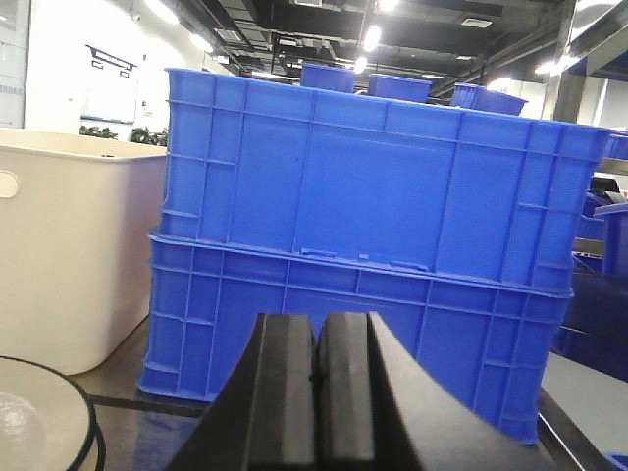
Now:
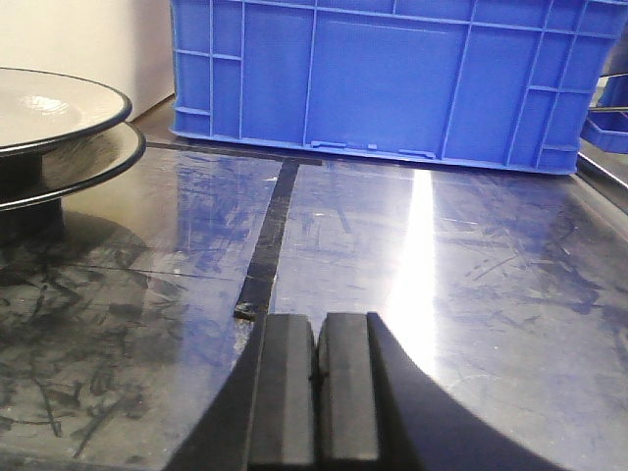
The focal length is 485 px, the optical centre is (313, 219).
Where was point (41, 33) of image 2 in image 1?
[24, 295]
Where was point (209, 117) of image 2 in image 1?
[177, 375]
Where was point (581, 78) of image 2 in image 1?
[531, 355]
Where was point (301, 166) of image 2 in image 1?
hidden
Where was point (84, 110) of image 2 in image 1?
[50, 430]
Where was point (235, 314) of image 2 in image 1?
out of view
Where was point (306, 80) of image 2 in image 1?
hidden
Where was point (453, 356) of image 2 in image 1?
out of view
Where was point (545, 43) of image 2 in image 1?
[495, 325]
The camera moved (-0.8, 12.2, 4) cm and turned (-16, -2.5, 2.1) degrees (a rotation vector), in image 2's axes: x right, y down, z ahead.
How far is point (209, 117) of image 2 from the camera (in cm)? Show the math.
In image 1: (177, 375)
Lens distortion: small
With the camera's turn undone = (177, 375) rotated by (16, 2.5, -2.1) degrees = (209, 238)
Shift in y = 238 - 117 = 121 px
Pixels from centre = 238 - 219 = 19 px
Depth = (focal length · move down - pixels from centre · move ahead) / shift = (485 · 12.2 - 19 · 4) / 121 = (5917 - 76) / 121 = 5841 / 121 = 48.3 cm
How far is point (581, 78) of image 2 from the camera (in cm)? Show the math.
In image 1: (531, 355)
Lens distortion: small
With the camera's turn undone = (531, 355) rotated by (16, 2.5, -2.1) degrees = (551, 209)
Shift in y = 209 - 78 = 131 px
Pixels from centre = 209 - 219 = -10 px
Depth = (focal length · move down - pixels from centre · move ahead) / shift = (485 · 12.2 - (-10) · 4) / 131 = (5917 - (-40)) / 131 = 5957 / 131 = 45.5 cm
